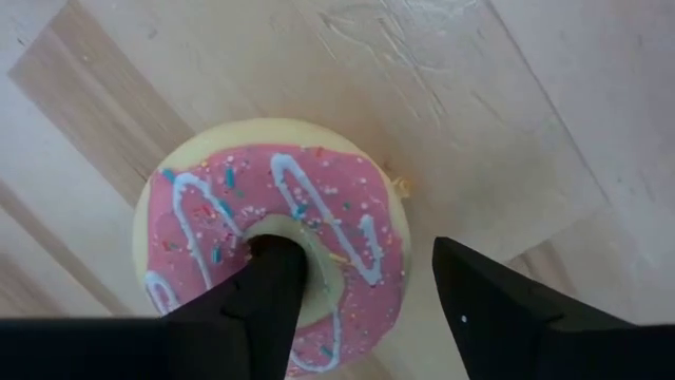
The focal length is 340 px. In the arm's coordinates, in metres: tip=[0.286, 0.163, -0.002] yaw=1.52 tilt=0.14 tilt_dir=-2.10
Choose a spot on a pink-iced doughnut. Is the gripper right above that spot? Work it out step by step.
Pink-iced doughnut: pixel (310, 189)
Spot straight below the gripper: (371, 249)
Error right in the picture ≈ -0.014 m
Error up in the picture ≈ 0.025 m
Picture right, in the arm's axes = (cos(yaw), sin(yaw)) = (cos(1.52), sin(1.52)) = (0.051, 0.999)
Picture up, in the arm's axes = (-sin(yaw), cos(yaw)) = (-0.999, 0.051)
Move = error right × picture right + error up × picture up = -0.014 × (0.051, 0.999) + 0.025 × (-0.999, 0.051) = (-0.026, -0.013) m
New position = tip + move = (0.286, 0.163) + (-0.026, -0.013) = (0.260, 0.150) m
Distance to move = √((-0.026)² + (-0.013)²) = 0.029 m
Lined up (within 0.02 m)? 0.029 ≥ 0.02, so no
